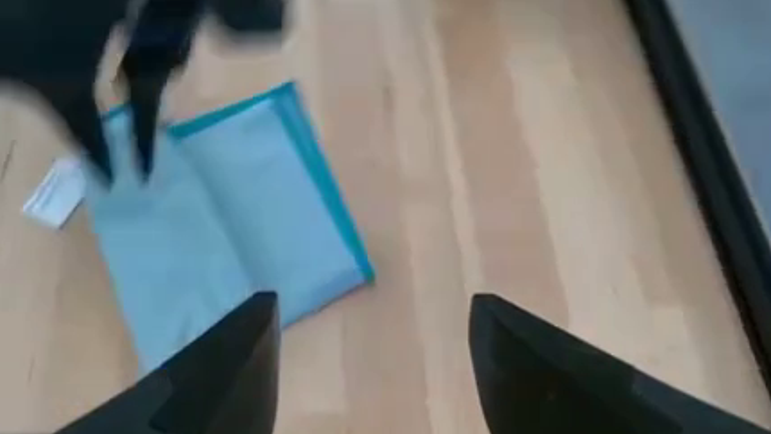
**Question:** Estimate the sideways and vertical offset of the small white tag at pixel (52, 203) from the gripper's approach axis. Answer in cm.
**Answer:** 19.7 cm to the left and 7.0 cm down

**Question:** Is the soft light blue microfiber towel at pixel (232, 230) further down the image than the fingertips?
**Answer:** No

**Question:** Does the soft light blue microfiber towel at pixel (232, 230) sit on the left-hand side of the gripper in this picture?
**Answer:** Yes

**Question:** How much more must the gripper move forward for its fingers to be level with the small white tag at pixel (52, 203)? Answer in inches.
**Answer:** 12.0 in

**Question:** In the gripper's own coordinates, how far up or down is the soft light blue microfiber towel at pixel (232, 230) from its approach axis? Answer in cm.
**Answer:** 8.2 cm down

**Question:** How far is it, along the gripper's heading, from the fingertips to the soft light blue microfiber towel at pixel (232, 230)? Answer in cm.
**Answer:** 28.0 cm

